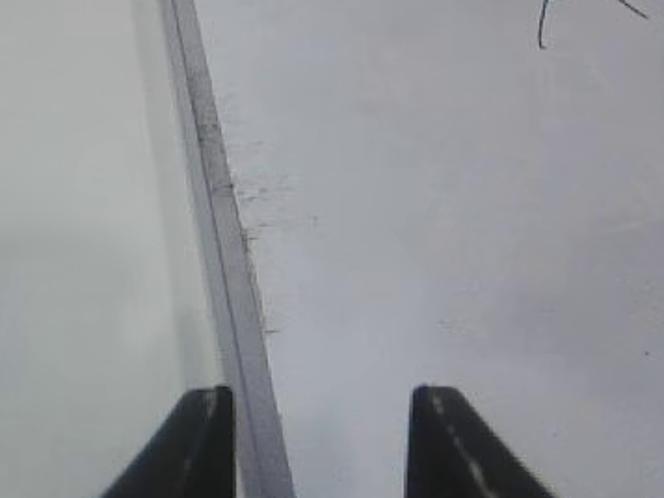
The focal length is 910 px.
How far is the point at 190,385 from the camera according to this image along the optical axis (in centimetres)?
34.4

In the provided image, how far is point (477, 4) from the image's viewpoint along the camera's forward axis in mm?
476

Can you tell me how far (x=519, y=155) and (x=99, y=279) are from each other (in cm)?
19.2

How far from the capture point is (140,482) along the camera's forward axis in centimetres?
9.2

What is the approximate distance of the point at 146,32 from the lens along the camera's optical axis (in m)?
0.46

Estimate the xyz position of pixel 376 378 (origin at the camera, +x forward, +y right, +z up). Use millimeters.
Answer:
(343, 16, -48)

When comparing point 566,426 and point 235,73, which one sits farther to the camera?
point 235,73

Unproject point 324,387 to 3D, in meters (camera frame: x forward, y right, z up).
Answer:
(0.340, -0.003, -0.051)

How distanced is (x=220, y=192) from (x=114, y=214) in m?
0.05

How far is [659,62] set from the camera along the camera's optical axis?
0.45m

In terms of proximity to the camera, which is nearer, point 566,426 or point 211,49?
point 566,426

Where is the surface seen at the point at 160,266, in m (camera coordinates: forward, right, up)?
(0.377, -0.071, -0.007)

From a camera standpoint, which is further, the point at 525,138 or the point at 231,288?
the point at 525,138

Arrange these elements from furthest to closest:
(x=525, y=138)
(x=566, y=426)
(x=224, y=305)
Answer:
1. (x=525, y=138)
2. (x=224, y=305)
3. (x=566, y=426)

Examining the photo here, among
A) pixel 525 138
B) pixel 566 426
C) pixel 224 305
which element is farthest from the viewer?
pixel 525 138

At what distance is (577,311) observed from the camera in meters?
0.36

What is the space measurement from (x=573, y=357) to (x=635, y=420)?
3.1 cm

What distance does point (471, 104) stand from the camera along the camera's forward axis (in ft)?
1.42

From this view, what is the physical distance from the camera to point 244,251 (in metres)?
0.38

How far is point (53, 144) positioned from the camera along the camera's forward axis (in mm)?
417

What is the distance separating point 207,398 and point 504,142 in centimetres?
32.6

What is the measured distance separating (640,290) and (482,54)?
0.488 feet

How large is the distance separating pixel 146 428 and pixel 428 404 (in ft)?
0.79
